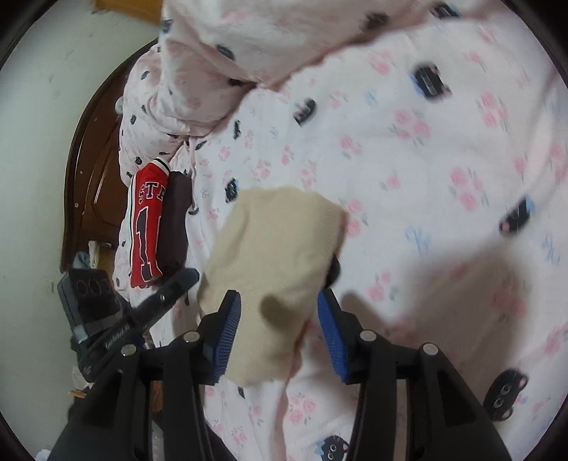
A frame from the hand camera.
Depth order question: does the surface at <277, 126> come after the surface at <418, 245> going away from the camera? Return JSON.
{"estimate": true}
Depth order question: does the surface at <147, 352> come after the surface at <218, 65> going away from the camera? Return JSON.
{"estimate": false}
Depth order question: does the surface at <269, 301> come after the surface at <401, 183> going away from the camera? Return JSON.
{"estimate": true}
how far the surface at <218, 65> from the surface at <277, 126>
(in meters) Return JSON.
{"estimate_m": 0.136}
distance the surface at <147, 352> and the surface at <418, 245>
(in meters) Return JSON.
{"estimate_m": 0.148}
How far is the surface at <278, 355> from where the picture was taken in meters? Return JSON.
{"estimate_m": 0.140}
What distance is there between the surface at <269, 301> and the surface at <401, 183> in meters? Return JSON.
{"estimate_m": 0.124}
